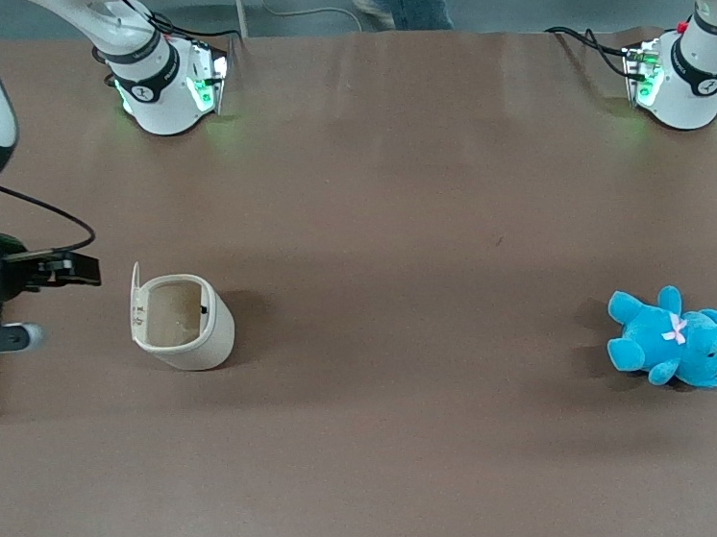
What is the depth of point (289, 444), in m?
1.071
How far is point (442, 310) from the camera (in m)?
1.145
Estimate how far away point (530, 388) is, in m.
1.091
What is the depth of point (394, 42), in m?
1.356
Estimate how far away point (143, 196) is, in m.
1.245
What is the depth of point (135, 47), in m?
1.092
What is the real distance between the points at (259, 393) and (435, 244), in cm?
42.0
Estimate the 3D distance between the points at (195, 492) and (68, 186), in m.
0.673
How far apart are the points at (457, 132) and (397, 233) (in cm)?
25.8
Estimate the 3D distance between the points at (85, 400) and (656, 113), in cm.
121.6
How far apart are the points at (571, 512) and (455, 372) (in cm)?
29.8
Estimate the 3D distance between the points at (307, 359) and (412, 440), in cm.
23.6
